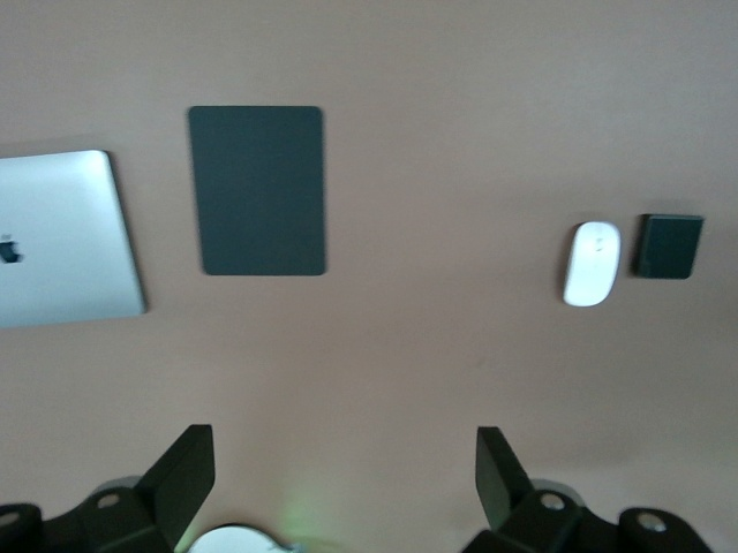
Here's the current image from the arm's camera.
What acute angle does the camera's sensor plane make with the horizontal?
About 16°

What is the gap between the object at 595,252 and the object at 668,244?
About 33 millimetres

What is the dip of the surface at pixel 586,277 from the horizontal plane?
About 6°

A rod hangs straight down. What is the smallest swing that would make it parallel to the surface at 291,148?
About 89°

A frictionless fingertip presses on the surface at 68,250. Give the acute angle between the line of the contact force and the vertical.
About 2°

